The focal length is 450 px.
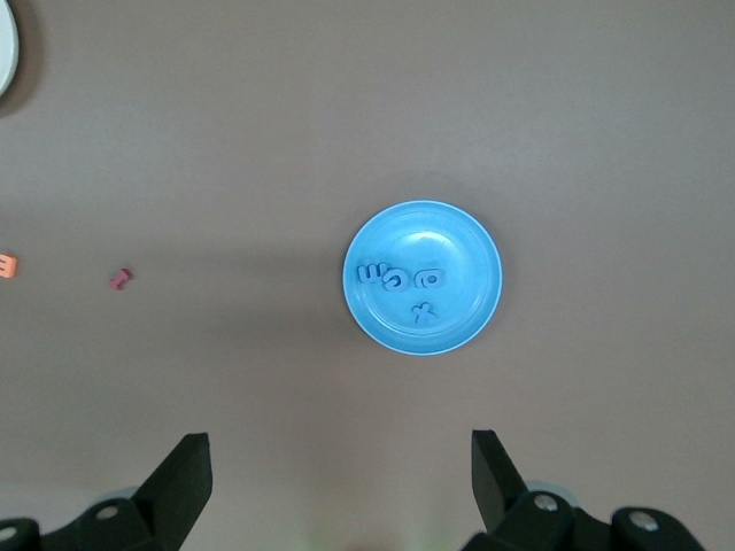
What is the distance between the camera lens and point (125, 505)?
10.6cm

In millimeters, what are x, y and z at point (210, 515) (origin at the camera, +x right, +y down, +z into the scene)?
(-246, 369, 681)

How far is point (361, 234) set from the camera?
558mm

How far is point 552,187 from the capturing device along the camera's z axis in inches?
21.45

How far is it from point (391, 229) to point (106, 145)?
0.400 metres

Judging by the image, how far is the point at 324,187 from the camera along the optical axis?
1.883 feet

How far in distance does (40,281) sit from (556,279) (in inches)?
28.34

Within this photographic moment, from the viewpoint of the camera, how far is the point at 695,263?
1.781ft

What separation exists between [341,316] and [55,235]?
423mm

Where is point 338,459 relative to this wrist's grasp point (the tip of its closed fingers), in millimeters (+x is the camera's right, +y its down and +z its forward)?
(-35, 204, 477)

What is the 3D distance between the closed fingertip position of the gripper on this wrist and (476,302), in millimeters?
434

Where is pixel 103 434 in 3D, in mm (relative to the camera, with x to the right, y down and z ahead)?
(-408, 241, 674)

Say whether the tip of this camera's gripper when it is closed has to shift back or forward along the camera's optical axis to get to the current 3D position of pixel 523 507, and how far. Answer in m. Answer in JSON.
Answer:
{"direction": "back", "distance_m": 0.061}

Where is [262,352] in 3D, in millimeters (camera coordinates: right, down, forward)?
(-151, 106, 623)

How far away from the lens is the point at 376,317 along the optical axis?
1.919 feet

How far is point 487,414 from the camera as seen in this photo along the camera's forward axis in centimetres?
60.6

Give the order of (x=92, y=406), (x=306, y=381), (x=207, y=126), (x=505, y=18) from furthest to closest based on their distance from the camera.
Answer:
(x=92, y=406)
(x=306, y=381)
(x=207, y=126)
(x=505, y=18)

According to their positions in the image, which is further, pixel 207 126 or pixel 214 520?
pixel 214 520

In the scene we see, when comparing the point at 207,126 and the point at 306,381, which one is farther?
the point at 306,381

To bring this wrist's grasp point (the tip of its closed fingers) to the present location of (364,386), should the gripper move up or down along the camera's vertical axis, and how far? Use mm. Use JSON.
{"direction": "down", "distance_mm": 91}

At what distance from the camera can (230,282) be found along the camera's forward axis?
61.0 cm

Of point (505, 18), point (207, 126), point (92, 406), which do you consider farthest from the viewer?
point (92, 406)

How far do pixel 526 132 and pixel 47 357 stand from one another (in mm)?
747

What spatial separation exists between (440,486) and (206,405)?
358 mm

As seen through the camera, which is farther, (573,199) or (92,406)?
(92,406)

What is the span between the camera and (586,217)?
1.793ft

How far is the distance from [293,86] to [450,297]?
334 mm
